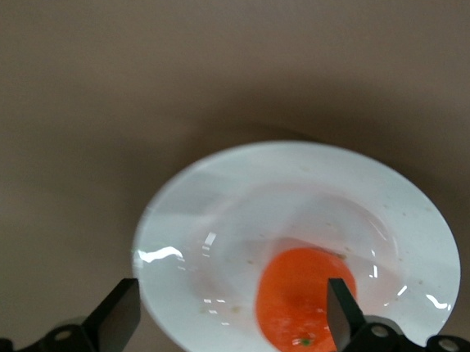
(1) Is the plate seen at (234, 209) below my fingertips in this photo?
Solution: no
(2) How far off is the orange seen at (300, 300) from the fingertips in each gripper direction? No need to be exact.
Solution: right: 42mm / down: 34mm / forward: 47mm
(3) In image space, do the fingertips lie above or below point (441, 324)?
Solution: above
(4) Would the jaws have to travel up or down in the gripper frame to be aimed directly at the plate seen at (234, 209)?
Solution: up
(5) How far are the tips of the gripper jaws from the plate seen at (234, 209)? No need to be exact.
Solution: ~67mm
